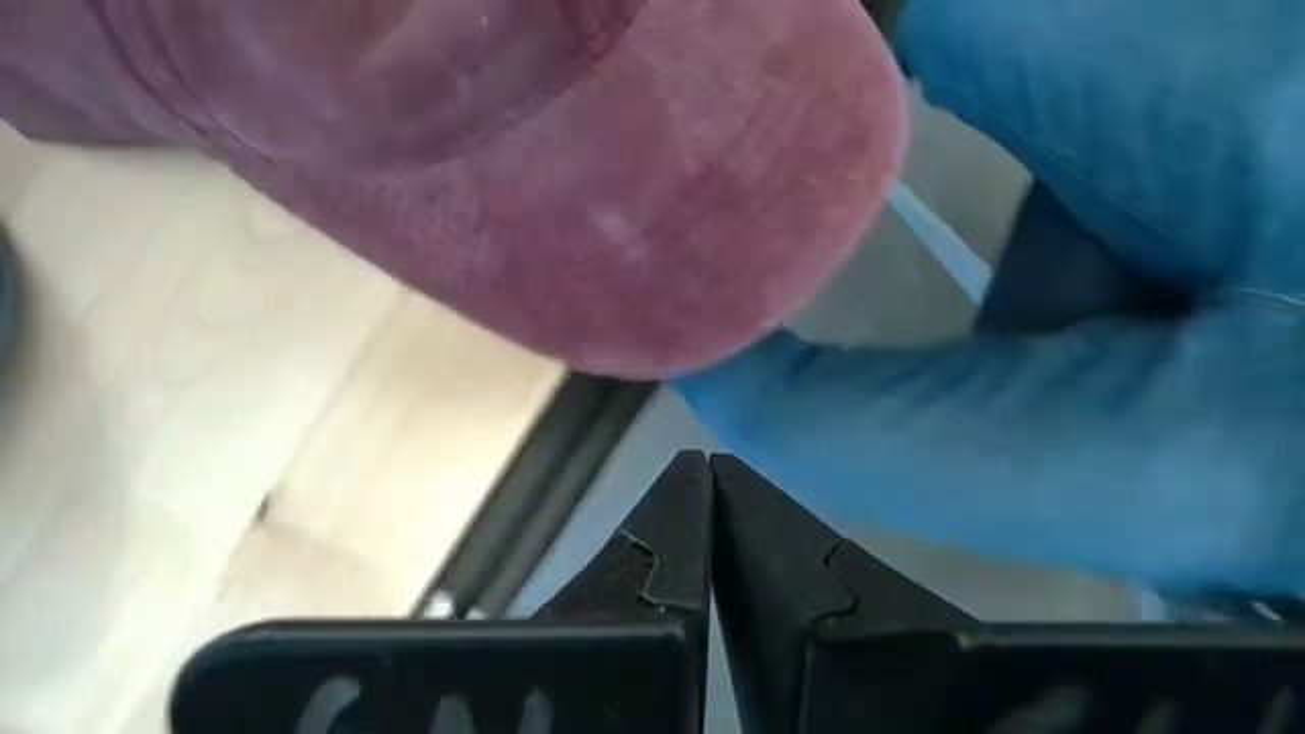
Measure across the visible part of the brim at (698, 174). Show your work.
Physical size ≈ 13.4 cm
Edges: (414, 285), (902, 95)
Size in the image = √((902 − 414)² + (285 − 95)²) = 524 px
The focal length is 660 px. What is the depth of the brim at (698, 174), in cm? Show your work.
Distance = focal length × physical size ÷ size in the image = 660 × 13.4 ÷ 524 = 16.9 cm
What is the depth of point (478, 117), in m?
0.14
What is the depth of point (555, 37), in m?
0.14
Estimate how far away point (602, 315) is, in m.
0.17
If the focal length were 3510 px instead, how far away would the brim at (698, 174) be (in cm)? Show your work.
Distance = focal length × physical size ÷ size in the image = 3510 × 13.4 ÷ 524 = 89.8 cm
